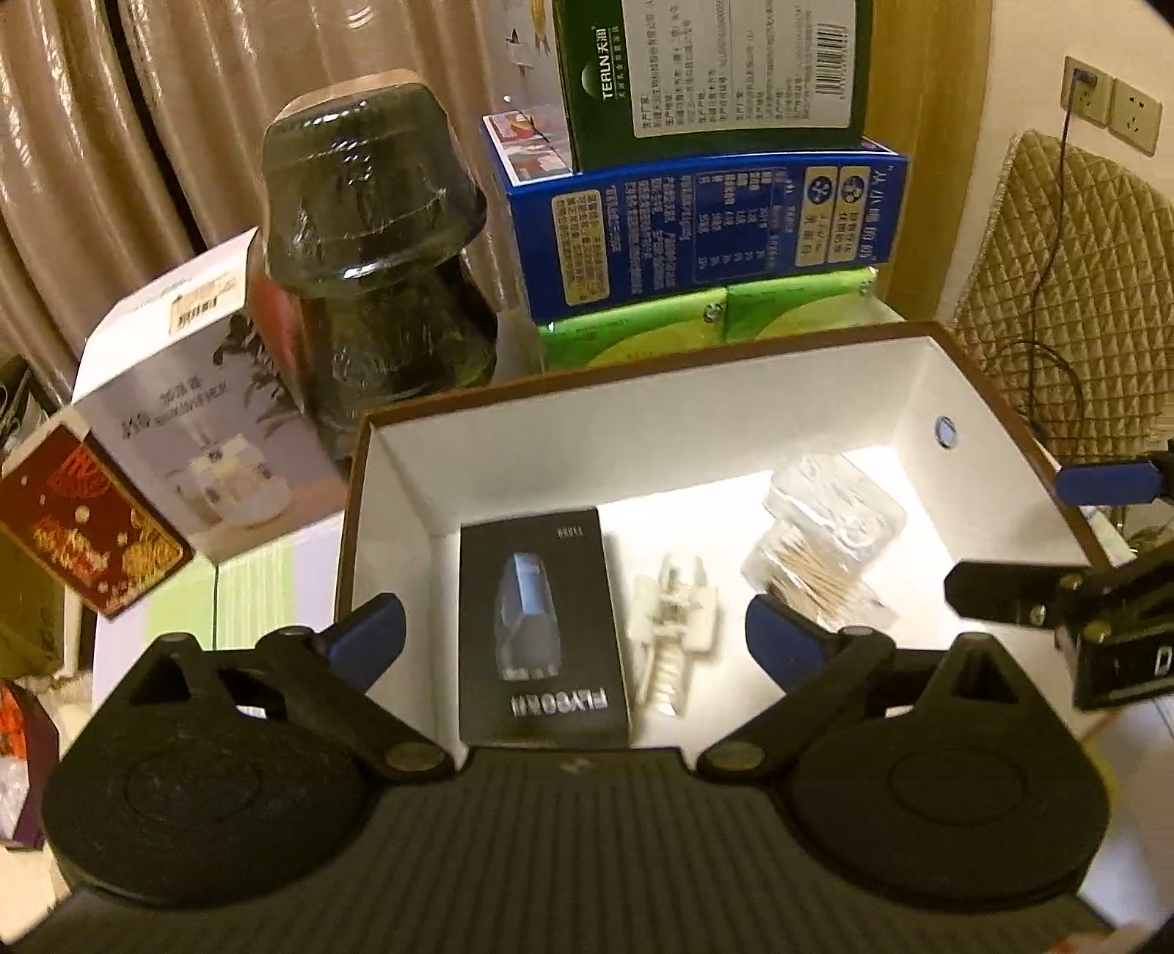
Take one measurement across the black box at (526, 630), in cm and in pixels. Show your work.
Actual span ~ 7.8 cm
Endpoints: (459, 633), (614, 627)
Span in pixels = sqrt((614 - 459)**2 + (633 - 627)**2) = 155 px
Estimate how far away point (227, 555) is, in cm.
35.3
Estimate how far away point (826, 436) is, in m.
0.340
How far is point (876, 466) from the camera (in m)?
0.353
